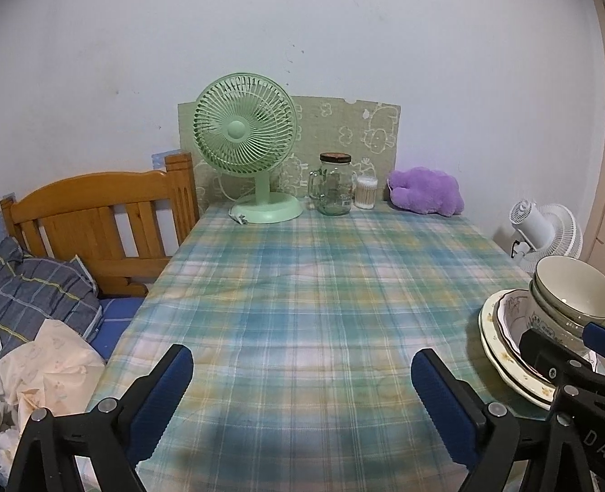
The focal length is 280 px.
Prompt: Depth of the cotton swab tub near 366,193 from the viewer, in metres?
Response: 0.68

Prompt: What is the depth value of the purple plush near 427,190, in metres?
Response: 0.67

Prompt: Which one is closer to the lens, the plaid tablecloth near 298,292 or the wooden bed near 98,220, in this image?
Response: plaid tablecloth

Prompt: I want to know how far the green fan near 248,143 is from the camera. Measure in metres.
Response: 0.49

